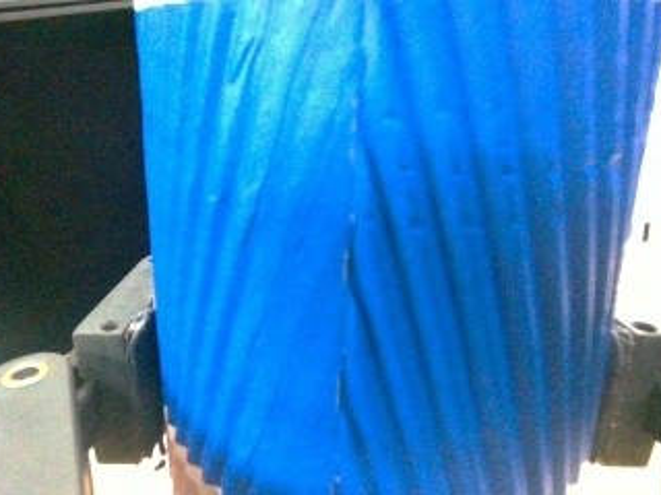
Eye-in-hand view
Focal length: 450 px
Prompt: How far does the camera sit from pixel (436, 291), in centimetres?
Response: 5

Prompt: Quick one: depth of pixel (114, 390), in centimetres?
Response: 7

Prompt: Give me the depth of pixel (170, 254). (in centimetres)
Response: 6

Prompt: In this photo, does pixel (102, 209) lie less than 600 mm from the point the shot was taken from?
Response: no

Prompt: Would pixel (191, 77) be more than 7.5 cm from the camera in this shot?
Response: no

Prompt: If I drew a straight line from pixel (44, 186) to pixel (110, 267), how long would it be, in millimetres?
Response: 255

